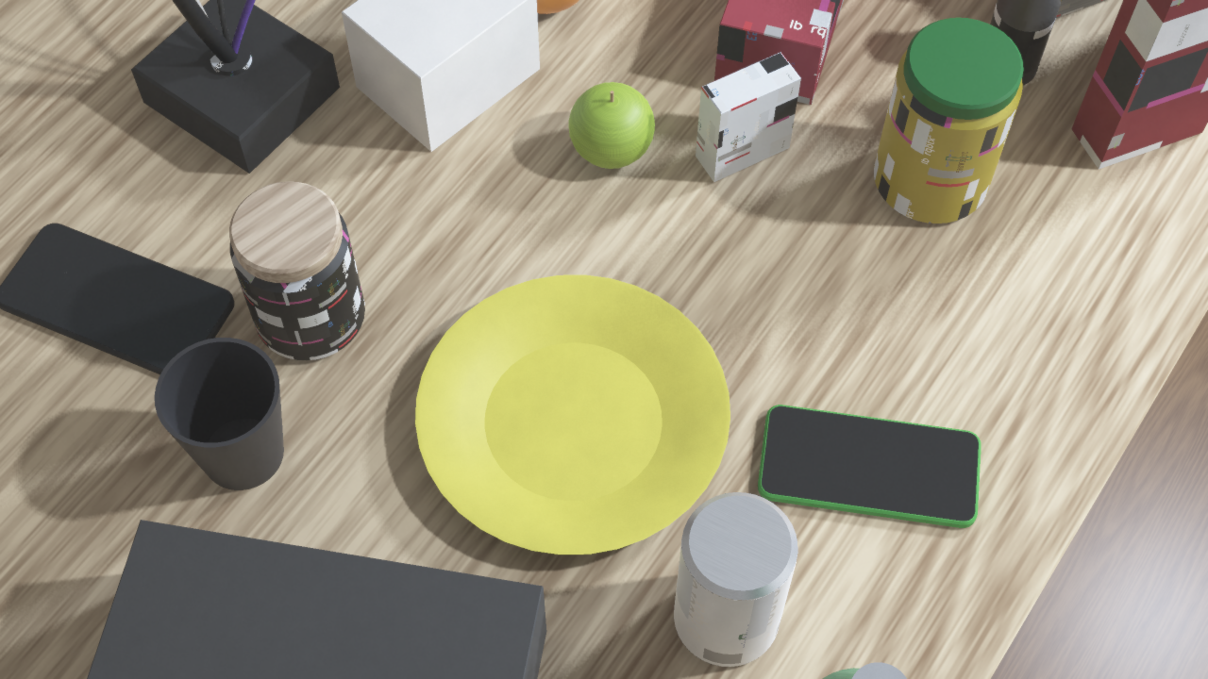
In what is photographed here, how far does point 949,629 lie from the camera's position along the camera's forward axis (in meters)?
1.058

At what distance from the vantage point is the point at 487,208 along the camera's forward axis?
1.215 metres

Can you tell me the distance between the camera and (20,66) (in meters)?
1.278

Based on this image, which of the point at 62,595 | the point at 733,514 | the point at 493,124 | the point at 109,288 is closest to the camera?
the point at 733,514

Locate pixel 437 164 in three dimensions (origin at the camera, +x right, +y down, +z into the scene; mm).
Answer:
(-122, -128, 1234)

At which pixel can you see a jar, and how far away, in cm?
(947, 120), 110.6 cm

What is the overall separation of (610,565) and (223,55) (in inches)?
18.24

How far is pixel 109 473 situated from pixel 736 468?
41.2cm

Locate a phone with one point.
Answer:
(112,298)

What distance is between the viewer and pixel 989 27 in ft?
3.687

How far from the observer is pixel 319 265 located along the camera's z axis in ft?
3.489

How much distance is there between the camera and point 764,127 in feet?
3.936

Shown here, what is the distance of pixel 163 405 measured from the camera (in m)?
1.045

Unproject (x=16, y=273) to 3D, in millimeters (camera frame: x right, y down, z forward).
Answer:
(-409, -46, 1177)

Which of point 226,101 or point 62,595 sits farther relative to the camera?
point 226,101

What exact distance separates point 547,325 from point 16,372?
36.2 cm

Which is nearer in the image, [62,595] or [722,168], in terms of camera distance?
[62,595]

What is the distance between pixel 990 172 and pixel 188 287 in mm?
562

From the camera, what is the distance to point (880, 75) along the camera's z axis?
4.185ft
